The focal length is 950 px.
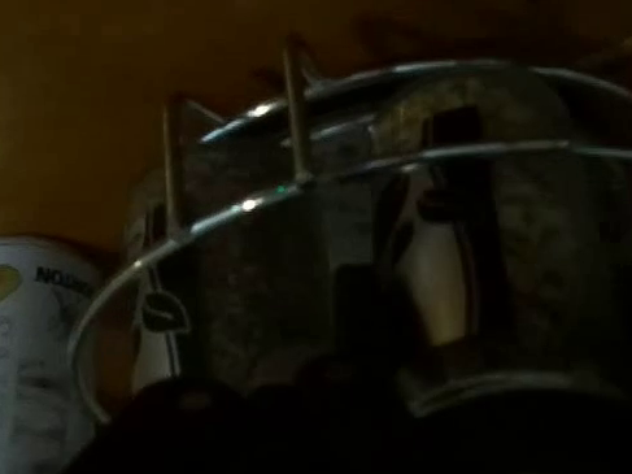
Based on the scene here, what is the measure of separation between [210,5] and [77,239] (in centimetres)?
9.7

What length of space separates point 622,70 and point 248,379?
4.48 inches

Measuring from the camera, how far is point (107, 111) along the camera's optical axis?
21.5 centimetres

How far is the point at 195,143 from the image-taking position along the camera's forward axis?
0.207 meters

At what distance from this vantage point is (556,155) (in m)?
0.172

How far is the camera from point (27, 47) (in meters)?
0.194

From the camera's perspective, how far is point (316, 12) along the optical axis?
0.194 meters

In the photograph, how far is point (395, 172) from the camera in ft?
0.581

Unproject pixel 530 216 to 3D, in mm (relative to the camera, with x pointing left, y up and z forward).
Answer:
(-36, 4, 160)

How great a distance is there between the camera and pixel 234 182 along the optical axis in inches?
7.74

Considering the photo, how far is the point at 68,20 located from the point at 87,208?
0.070 metres

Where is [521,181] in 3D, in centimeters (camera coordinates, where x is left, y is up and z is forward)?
(-3.6, 1.0, 16.6)

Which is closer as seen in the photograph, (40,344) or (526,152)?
(526,152)

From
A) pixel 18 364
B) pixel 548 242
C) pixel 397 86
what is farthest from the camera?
pixel 18 364

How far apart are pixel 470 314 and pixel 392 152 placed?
4.1cm

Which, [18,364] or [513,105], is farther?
[18,364]

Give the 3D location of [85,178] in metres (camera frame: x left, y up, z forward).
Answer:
(0.057, 0.015, 0.236)

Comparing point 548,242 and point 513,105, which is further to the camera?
point 513,105

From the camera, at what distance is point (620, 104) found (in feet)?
0.702

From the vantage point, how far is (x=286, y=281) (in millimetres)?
191

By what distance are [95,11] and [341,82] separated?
0.052 m

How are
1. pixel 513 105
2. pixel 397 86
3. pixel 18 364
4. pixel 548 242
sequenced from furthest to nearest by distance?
pixel 18 364, pixel 397 86, pixel 513 105, pixel 548 242
